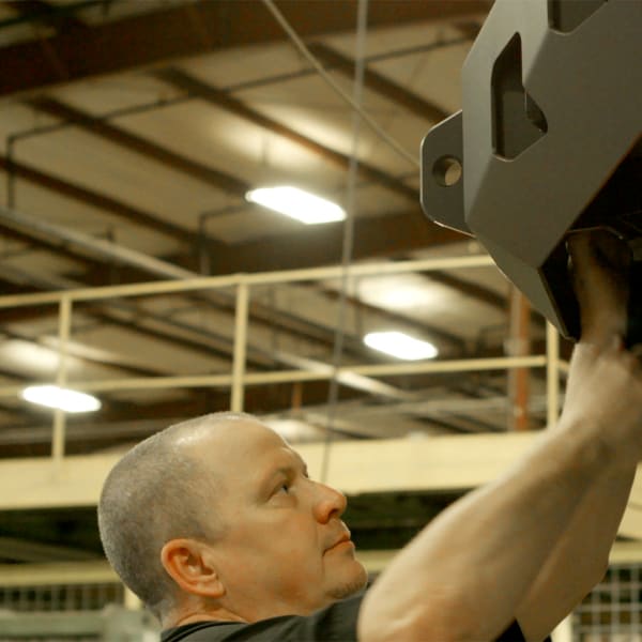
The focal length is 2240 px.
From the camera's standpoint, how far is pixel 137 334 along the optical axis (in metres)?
26.4

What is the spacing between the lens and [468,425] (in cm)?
3109

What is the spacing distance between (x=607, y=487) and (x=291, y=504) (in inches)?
20.2

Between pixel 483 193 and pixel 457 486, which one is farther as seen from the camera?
pixel 457 486

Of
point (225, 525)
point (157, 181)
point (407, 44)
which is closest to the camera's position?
point (225, 525)

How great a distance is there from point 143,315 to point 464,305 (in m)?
3.60

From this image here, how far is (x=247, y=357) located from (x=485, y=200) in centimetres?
2541

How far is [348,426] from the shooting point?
1152 inches

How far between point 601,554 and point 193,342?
24119mm

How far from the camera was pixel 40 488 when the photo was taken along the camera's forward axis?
1444 centimetres

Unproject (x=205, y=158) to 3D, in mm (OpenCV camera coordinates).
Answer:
(-1028, -1448, 20011)

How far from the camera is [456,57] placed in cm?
1699

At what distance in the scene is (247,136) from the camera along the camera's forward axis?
19.3 metres

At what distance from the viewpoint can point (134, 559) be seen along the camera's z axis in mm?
2921

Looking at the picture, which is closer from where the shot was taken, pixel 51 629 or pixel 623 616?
pixel 51 629

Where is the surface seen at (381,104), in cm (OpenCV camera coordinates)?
(50, -178, 1836)

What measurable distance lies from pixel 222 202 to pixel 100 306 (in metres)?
3.76

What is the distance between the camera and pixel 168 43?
16.7 meters

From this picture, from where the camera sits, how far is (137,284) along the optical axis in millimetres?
23484

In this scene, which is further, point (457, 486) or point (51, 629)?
point (457, 486)

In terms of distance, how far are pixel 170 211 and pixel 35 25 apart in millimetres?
4722

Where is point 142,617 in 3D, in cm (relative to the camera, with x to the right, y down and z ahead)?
(-62, 103, 780)

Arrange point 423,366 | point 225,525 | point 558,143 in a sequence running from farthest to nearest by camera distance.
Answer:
point 423,366, point 225,525, point 558,143
